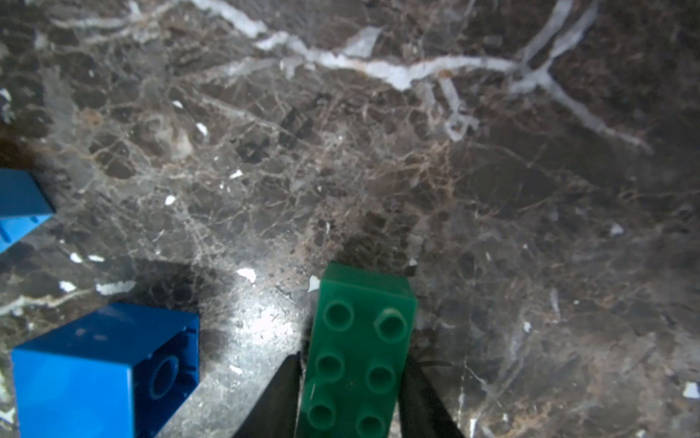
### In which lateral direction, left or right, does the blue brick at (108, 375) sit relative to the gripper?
left

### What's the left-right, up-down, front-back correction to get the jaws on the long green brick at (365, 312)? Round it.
right 0.01 metres, up 0.03 metres and back 0.00 metres

